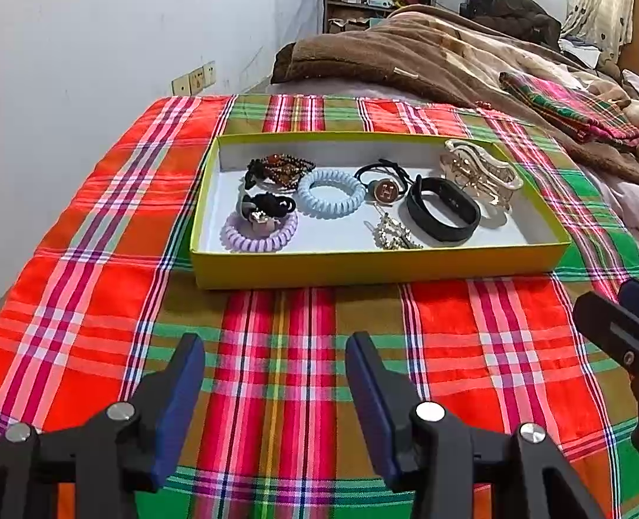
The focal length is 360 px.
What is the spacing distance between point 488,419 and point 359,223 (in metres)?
0.166

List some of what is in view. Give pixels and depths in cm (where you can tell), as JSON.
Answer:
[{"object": "black band", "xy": [442, 208]}, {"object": "plaid cloth", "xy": [278, 403], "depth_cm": 17.9}, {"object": "gold clip", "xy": [478, 173], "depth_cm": 28.3}, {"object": "yellow tray", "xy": [373, 262], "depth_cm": 21.7}]

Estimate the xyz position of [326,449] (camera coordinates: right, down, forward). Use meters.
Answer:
(0.006, 0.094, 0.163)

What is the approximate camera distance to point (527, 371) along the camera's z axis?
7.75 inches

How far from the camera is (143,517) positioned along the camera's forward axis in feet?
0.407

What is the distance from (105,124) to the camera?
32.94 inches

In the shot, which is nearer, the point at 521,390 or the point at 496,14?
the point at 521,390

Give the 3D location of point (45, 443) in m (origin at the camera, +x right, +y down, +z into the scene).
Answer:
(-0.064, 0.046, 0.060)

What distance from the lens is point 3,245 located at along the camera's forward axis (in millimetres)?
627

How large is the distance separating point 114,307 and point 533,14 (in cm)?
260.1

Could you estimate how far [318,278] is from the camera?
22.2cm

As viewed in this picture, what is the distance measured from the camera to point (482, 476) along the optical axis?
6.5cm

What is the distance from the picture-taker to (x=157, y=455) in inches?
2.64

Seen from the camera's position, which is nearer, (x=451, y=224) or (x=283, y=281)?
(x=283, y=281)

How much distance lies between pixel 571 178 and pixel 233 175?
0.398 m

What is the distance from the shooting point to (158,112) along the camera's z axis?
394 mm

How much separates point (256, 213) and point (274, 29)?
1.684 meters

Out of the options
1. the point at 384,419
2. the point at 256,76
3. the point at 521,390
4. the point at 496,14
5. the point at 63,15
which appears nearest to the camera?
the point at 384,419
